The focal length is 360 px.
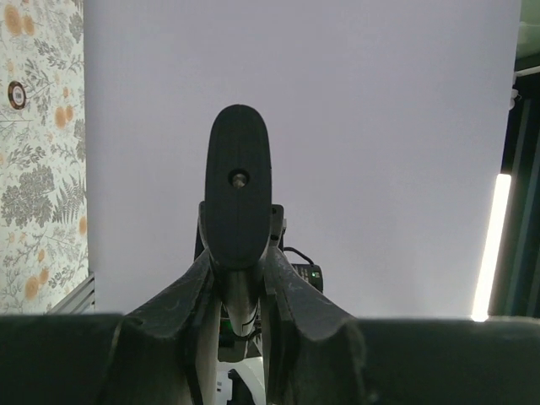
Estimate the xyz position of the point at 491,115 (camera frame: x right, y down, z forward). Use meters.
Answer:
(0.497, -0.196, 0.840)

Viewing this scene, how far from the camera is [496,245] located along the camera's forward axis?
2397 mm

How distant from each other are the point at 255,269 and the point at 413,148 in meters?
0.83

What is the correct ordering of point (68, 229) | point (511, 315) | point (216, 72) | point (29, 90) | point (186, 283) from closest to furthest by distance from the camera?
point (186, 283) → point (29, 90) → point (68, 229) → point (216, 72) → point (511, 315)

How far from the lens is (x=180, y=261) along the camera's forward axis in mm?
846

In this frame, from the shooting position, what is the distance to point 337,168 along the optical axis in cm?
83.8

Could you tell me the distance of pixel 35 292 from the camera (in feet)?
1.88

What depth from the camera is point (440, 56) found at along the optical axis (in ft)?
2.67

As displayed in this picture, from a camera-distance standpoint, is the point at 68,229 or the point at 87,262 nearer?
the point at 68,229

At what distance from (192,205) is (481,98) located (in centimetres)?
69.2

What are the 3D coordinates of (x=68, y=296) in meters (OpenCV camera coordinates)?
(-0.406, 0.190, 0.703)

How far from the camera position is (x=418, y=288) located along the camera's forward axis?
35.46 inches

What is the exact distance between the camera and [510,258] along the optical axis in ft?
7.49

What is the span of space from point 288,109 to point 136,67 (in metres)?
0.34

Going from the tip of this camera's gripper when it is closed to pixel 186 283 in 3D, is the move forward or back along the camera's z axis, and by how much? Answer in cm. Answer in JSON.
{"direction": "back", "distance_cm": 5.3}

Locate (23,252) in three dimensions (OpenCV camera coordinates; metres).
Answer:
(-0.383, 0.078, 0.537)

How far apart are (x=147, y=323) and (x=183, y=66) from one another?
79.6 cm

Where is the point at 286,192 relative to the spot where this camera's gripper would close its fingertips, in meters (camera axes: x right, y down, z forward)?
(0.047, -0.043, 0.691)

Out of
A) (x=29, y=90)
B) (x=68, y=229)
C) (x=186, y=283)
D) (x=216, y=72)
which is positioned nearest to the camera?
(x=186, y=283)

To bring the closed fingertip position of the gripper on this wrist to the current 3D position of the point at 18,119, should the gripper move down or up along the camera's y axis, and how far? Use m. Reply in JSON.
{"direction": "up", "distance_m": 0.144}

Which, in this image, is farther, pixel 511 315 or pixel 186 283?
pixel 511 315

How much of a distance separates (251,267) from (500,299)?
274.1 centimetres

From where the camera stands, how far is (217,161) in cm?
8.5

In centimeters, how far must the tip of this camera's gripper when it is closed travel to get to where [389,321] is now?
11.7

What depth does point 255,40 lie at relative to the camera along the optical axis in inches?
30.79

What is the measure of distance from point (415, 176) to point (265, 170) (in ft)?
2.75

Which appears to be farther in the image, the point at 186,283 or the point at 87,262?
the point at 87,262
